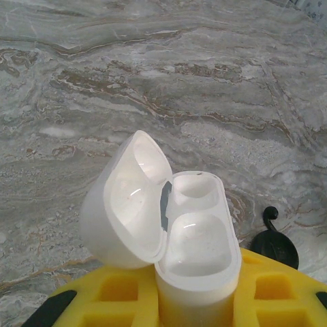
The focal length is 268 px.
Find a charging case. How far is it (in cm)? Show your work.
Pixel: (195, 249)
Edge pixels: (103, 171), (236, 283)
Size in the image = √((236 − 103)² + (283 − 171)²) = 174 px
Actual size ≈ 4.3 cm
Depth = focal length × actual size / size in the image = 268 × 4.3 / 174 = 6.6 cm
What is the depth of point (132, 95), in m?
0.34
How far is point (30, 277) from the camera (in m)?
0.20
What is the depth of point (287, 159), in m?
0.35
